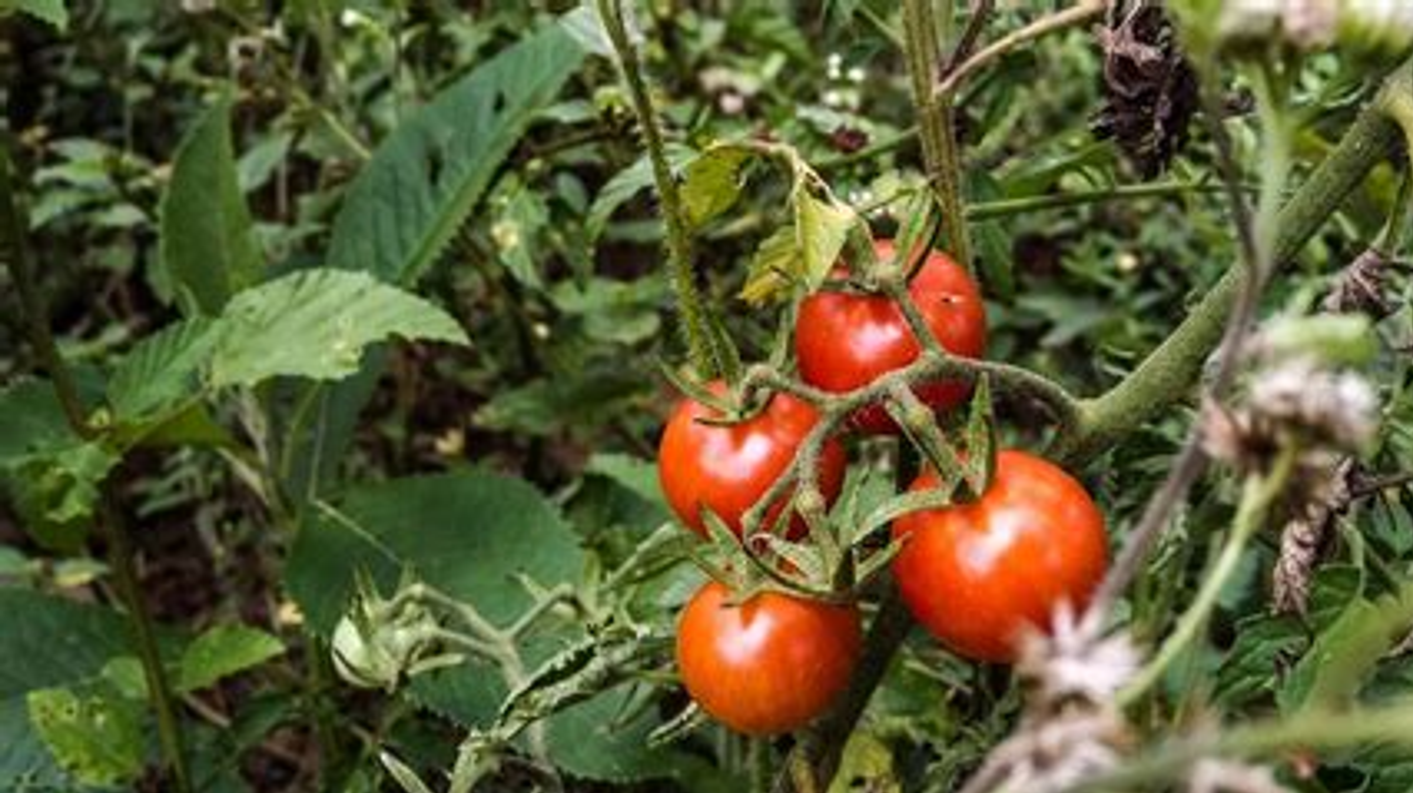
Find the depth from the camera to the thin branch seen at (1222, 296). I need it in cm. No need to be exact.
50 cm

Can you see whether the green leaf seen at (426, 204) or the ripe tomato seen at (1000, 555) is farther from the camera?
The green leaf

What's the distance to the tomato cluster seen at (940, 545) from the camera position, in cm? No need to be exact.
47 cm

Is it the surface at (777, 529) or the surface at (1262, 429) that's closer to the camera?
The surface at (1262, 429)

